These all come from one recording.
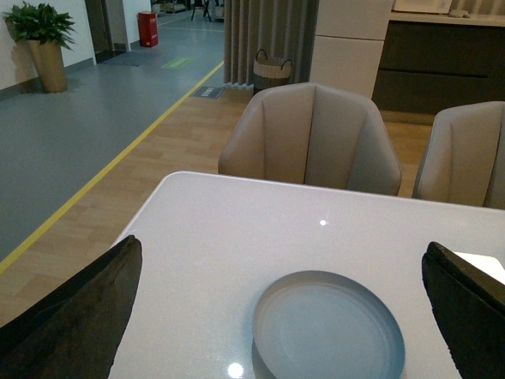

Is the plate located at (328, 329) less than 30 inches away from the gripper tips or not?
yes
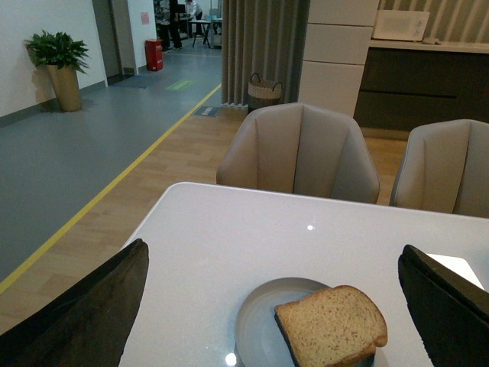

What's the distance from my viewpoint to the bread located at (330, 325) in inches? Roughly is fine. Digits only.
17
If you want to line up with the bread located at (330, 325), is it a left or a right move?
right
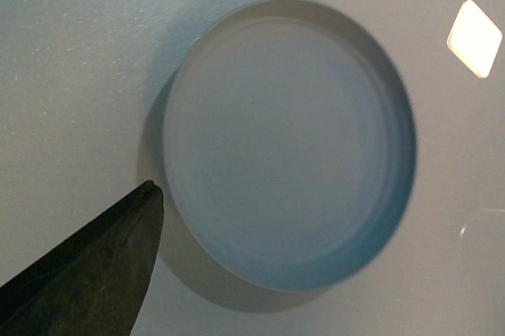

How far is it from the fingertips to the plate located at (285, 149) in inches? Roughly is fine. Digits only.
9
